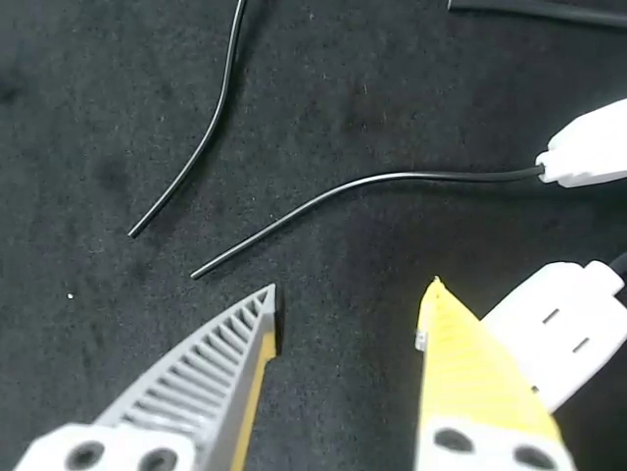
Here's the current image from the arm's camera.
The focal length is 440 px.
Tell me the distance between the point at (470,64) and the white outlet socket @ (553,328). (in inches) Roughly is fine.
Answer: Approx. 4 inches.
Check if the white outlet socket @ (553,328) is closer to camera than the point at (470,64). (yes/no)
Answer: Yes.
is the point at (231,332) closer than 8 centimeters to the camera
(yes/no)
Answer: No.
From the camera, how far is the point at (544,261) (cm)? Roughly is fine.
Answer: Approx. 16 centimeters.
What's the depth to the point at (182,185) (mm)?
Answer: Approx. 179 millimeters.
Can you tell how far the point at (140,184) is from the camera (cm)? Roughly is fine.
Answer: Approx. 18 centimeters.
